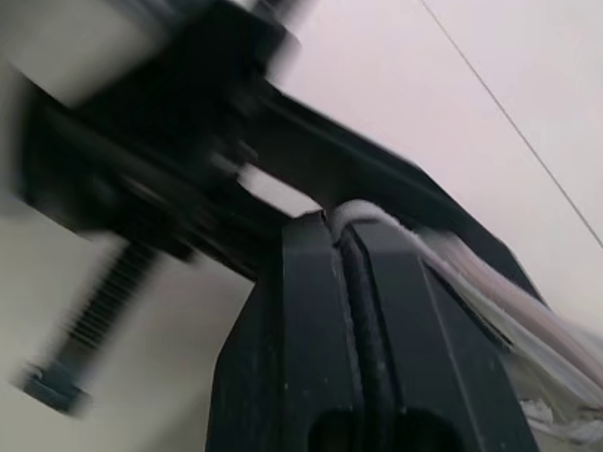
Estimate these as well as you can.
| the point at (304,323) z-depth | 2.6 in |
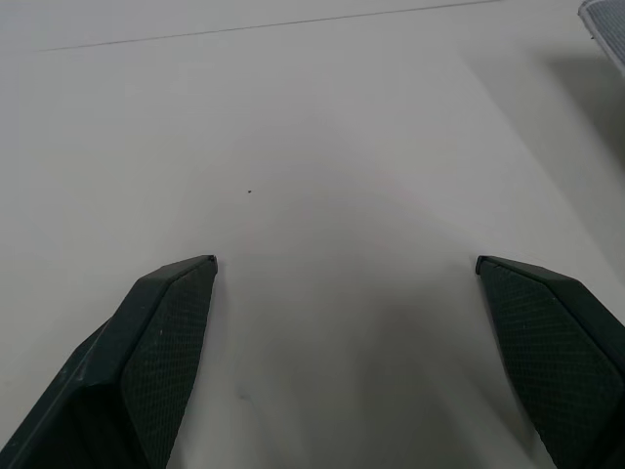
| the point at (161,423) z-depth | 2.6 in |
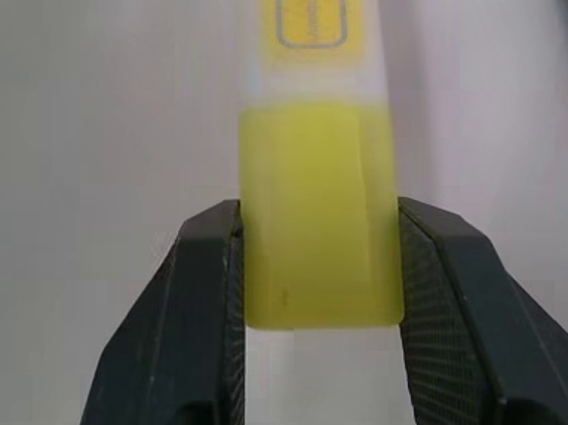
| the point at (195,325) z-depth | 2.6 in |
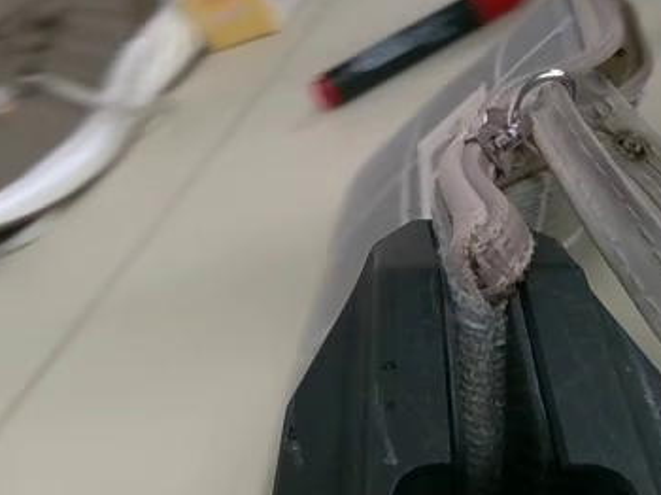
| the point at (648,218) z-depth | 3.3 in |
